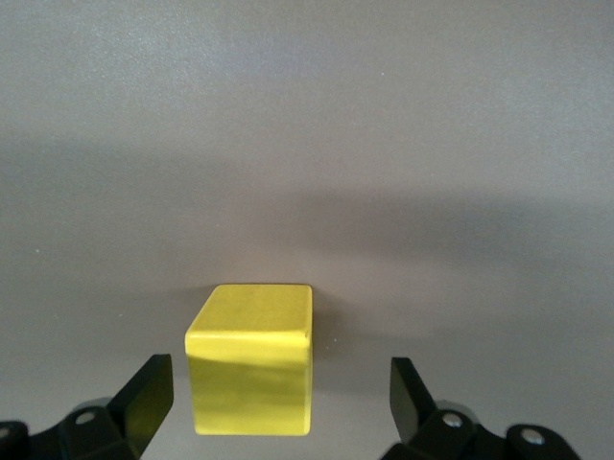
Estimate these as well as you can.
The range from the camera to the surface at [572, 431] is 0.206 meters.
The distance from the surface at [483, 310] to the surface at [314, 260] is 0.090 meters.
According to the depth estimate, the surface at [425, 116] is 0.166 meters from the camera.
